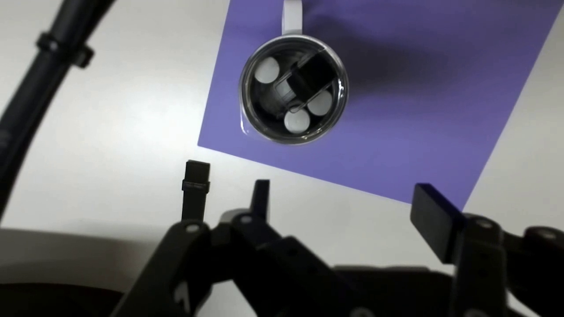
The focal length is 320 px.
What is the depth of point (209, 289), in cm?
11.7
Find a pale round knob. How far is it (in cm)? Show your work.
Position in the image: (267, 71)
Edges: (262, 82), (273, 58)
Span in pixels = √((273 − 262)² + (82 − 58)²) = 26 px
Real span ≈ 2.0 cm
Distance from the camera = focal length × real span / span in pixels = 320 × 2.0 / 26 = 24.6 cm
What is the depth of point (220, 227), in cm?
12.3
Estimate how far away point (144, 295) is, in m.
0.082
